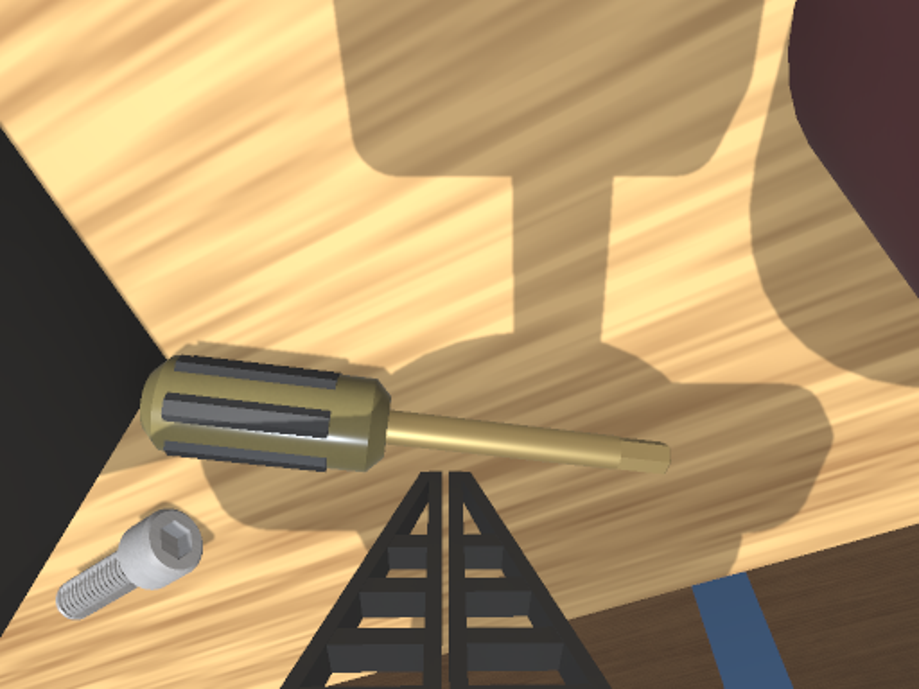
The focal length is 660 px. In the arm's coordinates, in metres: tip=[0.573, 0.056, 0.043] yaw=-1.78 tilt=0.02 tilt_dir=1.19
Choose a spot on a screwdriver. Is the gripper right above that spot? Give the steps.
Screwdriver: pixel (340, 422)
Going straight down, the gripper lands at: (449, 340)
Offset right in the picture ≈ -0.018 m
Offset up in the picture ≈ -0.007 m
Picture right, in the arm's axes = (cos(yaw), sin(yaw)) = (cos(-1.78), sin(-1.78)) = (-0.208, -0.978)
Picture up, in the arm's axes = (-sin(yaw), cos(yaw)) = (0.978, -0.208)
Move = offset right × picture right + offset up × picture up = -0.018 × (-0.208, -0.978) + (-0.007) × (0.978, -0.208) = (-0.003, 0.019) m
New position = tip + move = (0.573, 0.056) + (-0.003, 0.019) = (0.570, 0.075) m
Distance to move = √((-0.003)² + 0.019²) = 0.019 m
Lined up (within 0.02 m)? 0.019 < 0.02, so yes
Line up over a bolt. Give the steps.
Bolt: pixel (137, 562)
Going straight down, the gripper lands at: (449, 340)
Offset right in the picture ≈ -0.065 m
Offset up in the picture ≈ -0.049 m
Picture right, in the arm's axes = (cos(yaw), sin(yaw)) = (cos(-1.78), sin(-1.78)) = (-0.208, -0.978)
Picture up, in the arm's axes = (-sin(yaw), cos(yaw)) = (0.978, -0.208)
Move = offset right × picture right + offset up × picture up = -0.065 × (-0.208, -0.978) + (-0.049) × (0.978, -0.208) = (-0.034, 0.074) m
New position = tip + move = (0.573, 0.056) + (-0.034, 0.074) = (0.539, 0.130) m
Distance to move = √((-0.034)² + 0.074²) = 0.081 m
Already lined up (within 0.02 m)? 0.081 ≥ 0.02, so no
